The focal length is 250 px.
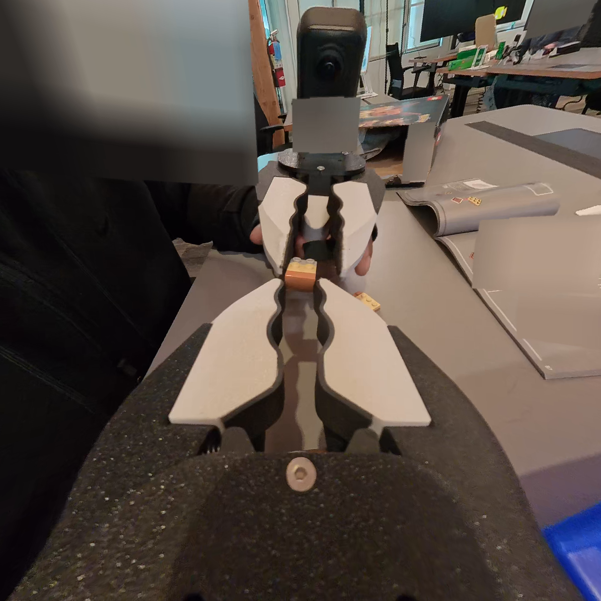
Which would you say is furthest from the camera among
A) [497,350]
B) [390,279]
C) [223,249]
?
[223,249]

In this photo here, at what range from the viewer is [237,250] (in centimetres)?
37.4

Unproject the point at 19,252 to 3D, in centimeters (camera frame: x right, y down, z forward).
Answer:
(-18.4, -3.2, 16.6)

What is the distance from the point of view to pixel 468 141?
55.2 cm

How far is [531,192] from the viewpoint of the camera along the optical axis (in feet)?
0.93

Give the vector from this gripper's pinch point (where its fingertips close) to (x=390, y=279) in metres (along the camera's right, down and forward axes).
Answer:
(0.099, -0.013, 0.131)

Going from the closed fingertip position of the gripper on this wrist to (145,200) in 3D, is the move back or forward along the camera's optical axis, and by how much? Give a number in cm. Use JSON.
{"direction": "forward", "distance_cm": 14.2}

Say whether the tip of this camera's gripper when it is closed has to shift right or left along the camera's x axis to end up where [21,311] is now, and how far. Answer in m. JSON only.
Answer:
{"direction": "left", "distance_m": 0.174}

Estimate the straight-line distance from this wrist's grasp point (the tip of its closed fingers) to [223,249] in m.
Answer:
0.27

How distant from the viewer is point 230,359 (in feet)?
0.26

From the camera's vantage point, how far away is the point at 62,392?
0.17 metres

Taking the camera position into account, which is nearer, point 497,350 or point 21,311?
point 21,311

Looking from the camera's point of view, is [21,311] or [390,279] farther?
[390,279]

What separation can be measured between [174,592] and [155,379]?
47 millimetres

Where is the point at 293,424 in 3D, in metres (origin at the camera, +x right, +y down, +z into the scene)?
(-0.005, 0.089, 0.182)

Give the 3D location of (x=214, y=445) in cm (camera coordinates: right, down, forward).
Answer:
(-2.1, 3.6, 6.3)

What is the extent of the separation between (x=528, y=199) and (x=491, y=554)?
14.29 inches

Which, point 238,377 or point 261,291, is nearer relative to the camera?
point 238,377

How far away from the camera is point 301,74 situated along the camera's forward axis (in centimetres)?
17.6

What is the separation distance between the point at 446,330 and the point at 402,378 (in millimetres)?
172

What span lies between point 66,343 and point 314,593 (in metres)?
0.22

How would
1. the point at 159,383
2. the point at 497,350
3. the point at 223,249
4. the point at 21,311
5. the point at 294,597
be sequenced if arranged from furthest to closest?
1. the point at 223,249
2. the point at 497,350
3. the point at 21,311
4. the point at 159,383
5. the point at 294,597

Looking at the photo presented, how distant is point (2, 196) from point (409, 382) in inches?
10.07

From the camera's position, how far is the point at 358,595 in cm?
3.7

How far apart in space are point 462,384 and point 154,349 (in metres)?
0.28

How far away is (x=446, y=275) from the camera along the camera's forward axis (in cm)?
26.5

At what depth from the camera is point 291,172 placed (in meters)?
0.20
